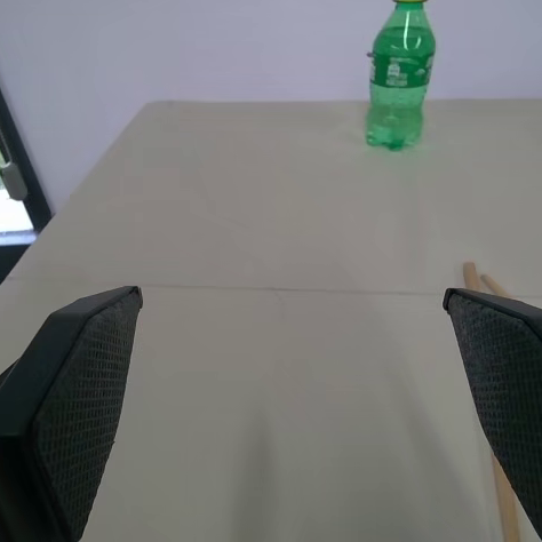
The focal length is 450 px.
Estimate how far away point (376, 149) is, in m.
0.53
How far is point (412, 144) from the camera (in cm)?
51.4
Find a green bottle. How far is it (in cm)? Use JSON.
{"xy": [404, 49], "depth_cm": 44.9}
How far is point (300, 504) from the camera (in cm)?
20.5
